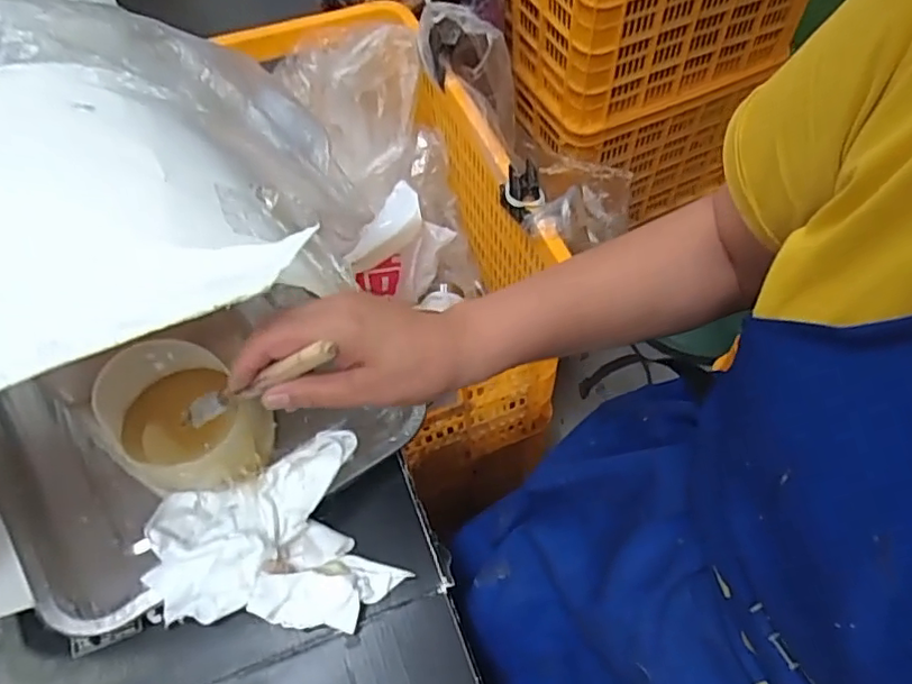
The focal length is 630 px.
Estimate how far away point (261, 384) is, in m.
0.380
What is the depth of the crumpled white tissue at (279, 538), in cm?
43.4
